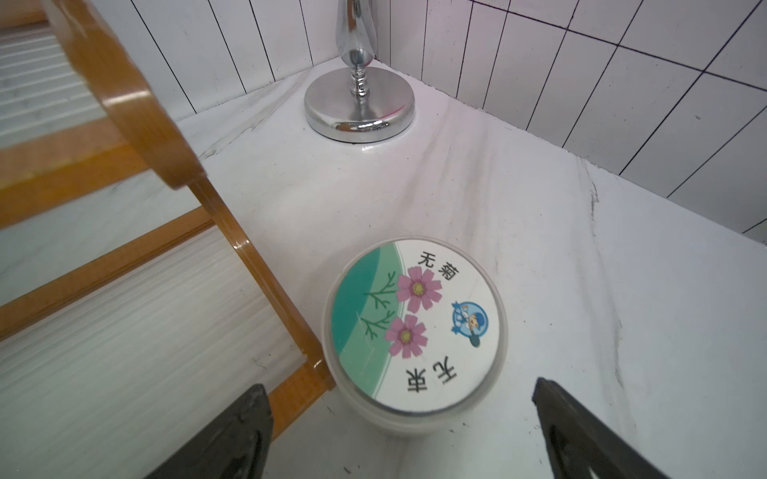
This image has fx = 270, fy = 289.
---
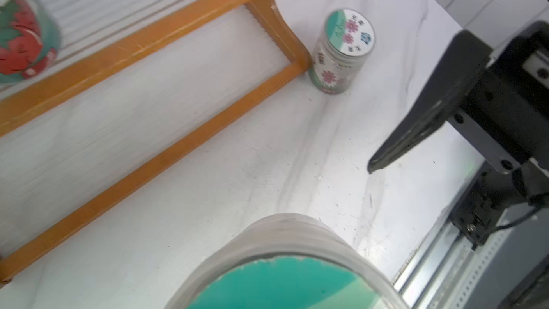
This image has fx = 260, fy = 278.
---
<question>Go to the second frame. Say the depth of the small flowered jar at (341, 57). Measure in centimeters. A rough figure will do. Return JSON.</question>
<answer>{"answer_cm": 37}</answer>
